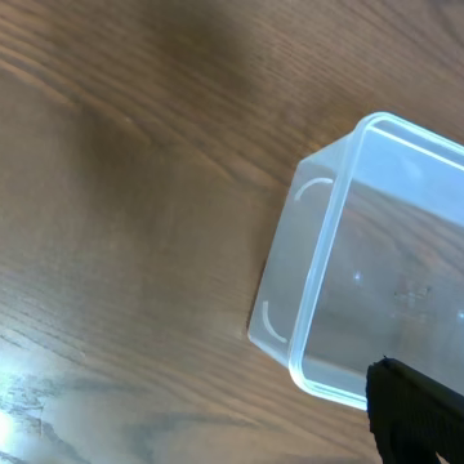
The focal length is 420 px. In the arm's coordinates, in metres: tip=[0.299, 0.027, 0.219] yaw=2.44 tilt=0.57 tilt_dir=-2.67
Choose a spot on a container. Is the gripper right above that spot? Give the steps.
Container: at (420, 275)
Going straight down, the gripper lands at: (96, 296)
Error right in the image: about 0.295 m
Error up in the image: about 0.016 m
Image right, in the arm's axes = (cos(yaw), sin(yaw)) = (cos(2.44), sin(2.44)) = (-0.764, 0.645)
Image up, in the arm's axes = (-sin(yaw), cos(yaw)) = (-0.645, -0.764)
Move = error right * image right + error up * image up = 0.295 * (-0.764, 0.645) + 0.016 * (-0.645, -0.764) = (-0.236, 0.178) m
Target = tip + move = (0.299, 0.027) + (-0.236, 0.178) = (0.063, 0.205) m
Distance to move = sqrt((-0.236)^2 + 0.178^2) = 0.296 m
Lined up (within 0.02 m)? 0.296 >= 0.02, so no
